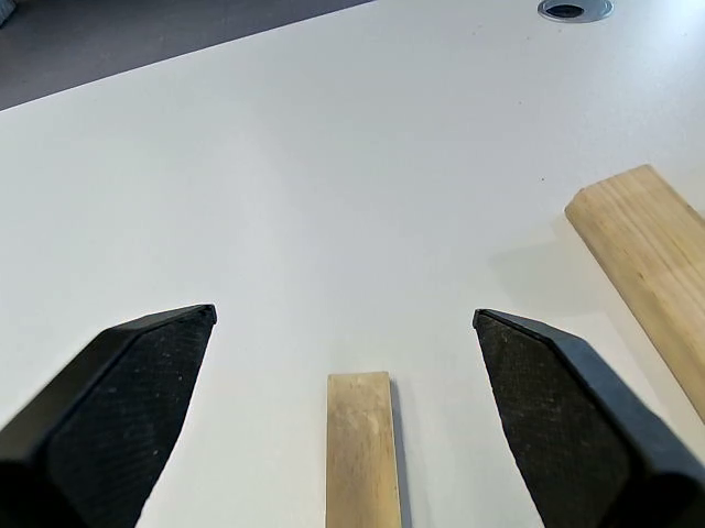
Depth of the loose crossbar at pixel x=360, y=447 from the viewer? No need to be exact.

0.13 m

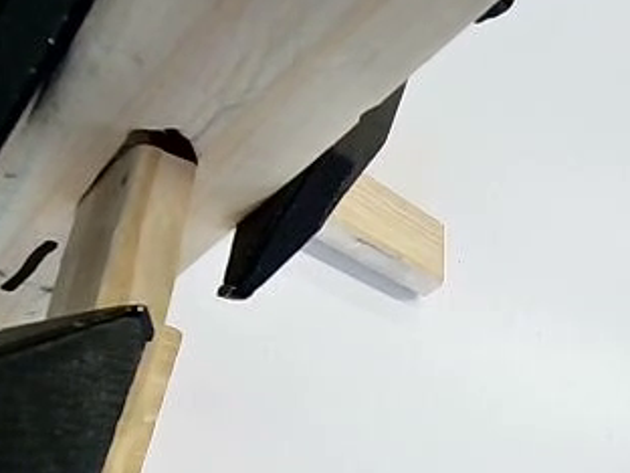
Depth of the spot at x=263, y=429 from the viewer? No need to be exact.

0.25 m

